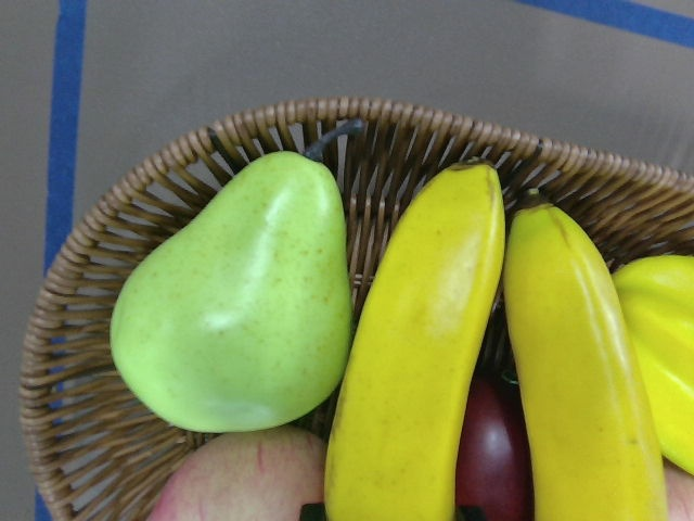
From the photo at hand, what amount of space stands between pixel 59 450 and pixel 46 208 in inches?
3.61

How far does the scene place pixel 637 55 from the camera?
0.195 metres

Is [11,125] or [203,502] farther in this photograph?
[11,125]

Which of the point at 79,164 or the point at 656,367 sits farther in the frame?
the point at 79,164

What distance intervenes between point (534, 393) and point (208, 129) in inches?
4.97

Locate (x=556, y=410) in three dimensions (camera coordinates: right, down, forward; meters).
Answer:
(0.060, 0.044, 0.143)

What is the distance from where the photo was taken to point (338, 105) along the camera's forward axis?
5.98 inches

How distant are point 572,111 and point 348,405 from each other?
148 millimetres

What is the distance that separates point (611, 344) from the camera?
0.456 feet

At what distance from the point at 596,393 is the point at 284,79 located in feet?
0.487

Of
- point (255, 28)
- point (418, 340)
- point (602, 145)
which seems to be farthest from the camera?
point (602, 145)

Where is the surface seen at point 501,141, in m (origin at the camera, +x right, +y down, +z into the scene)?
(0.048, -0.037, 0.156)

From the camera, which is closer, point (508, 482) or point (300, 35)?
point (508, 482)

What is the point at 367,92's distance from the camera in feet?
0.630

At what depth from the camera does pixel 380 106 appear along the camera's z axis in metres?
0.152

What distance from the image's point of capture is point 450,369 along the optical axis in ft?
0.420

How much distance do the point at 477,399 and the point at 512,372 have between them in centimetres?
2.2

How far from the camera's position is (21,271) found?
0.662 ft

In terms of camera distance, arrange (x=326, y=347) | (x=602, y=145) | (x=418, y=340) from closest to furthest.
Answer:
1. (x=418, y=340)
2. (x=326, y=347)
3. (x=602, y=145)

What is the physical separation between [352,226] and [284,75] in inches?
2.45

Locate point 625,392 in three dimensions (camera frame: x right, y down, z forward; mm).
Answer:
(76, 37, 137)

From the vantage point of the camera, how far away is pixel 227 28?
0.182 metres

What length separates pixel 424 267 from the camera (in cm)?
13.1
